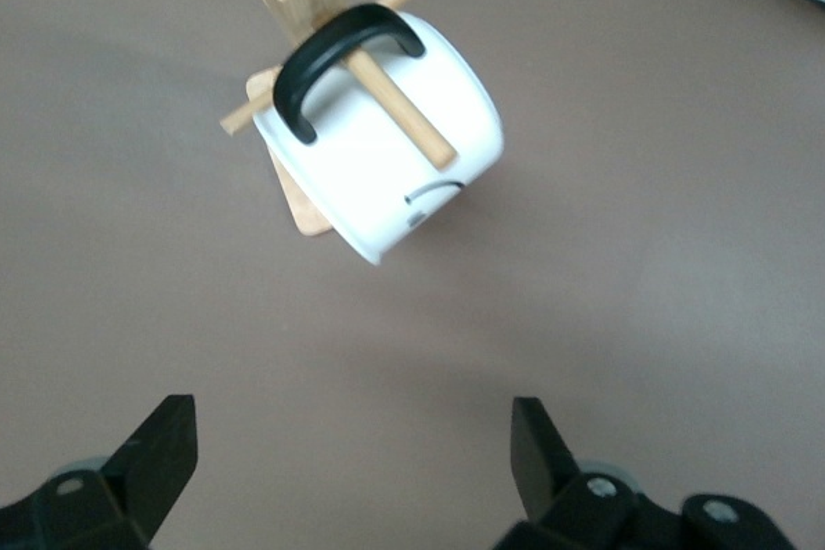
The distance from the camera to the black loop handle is 0.198 m.
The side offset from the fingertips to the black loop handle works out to 0.002 m to the right.
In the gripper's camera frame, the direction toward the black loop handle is up.
